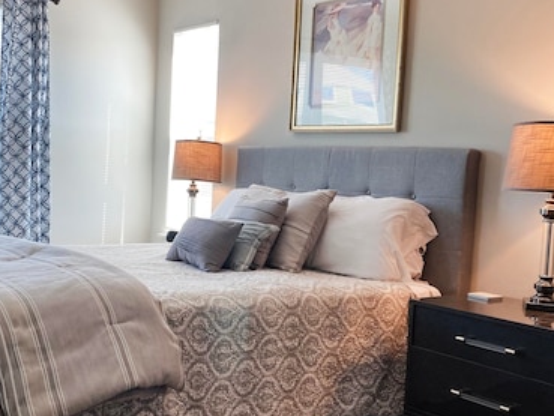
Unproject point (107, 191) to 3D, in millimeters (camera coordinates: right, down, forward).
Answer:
(-1268, -123, 5289)

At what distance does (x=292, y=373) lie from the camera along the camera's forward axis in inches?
105

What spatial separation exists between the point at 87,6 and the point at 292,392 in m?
3.53

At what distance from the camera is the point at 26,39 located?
4673 mm

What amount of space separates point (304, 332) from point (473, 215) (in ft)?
3.62

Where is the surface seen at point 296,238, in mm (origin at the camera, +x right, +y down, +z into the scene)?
(87, 139, 3350)

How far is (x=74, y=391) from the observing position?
77.3 inches

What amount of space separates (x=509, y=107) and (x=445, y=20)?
57 centimetres

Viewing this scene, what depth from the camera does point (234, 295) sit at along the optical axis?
258 cm

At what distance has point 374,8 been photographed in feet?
12.5

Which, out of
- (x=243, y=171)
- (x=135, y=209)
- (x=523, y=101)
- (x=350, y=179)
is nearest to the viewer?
(x=523, y=101)

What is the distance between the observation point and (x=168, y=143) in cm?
537

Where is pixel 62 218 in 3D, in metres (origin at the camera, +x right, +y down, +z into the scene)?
(-1.55, 0.08, 5.07)

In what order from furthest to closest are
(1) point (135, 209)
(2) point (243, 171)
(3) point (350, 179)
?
(1) point (135, 209) > (2) point (243, 171) > (3) point (350, 179)

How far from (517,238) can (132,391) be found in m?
1.88

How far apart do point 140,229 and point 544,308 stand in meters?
3.41

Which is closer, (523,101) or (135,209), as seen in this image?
(523,101)

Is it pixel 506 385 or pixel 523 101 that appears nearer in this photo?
pixel 506 385

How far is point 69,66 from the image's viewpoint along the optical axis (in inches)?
198

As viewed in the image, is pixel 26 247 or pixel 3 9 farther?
pixel 3 9

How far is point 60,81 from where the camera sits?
4.99 meters

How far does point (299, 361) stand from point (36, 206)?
107 inches

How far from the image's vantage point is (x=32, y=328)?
1.99 metres
